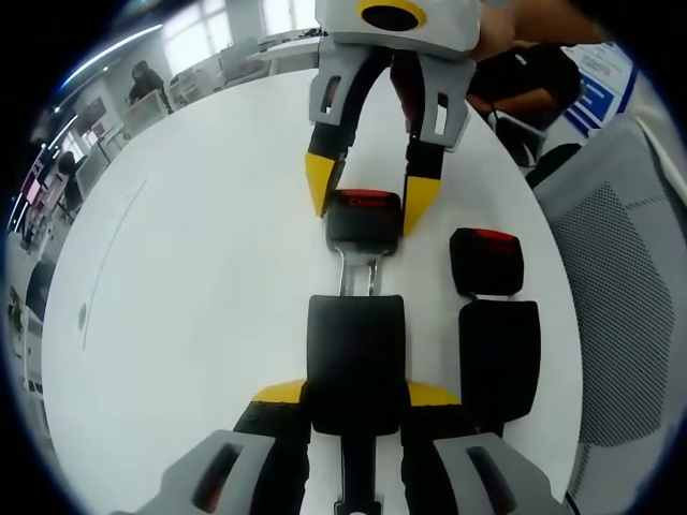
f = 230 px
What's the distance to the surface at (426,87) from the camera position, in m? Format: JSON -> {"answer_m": 0.095}
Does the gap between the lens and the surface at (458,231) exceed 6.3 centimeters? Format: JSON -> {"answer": true}
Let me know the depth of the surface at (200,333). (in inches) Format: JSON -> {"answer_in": 5.3}
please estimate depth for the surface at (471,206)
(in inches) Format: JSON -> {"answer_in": 7.0}
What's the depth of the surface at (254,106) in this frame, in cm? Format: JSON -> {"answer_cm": 29.7}
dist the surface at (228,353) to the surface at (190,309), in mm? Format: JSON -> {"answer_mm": 51}
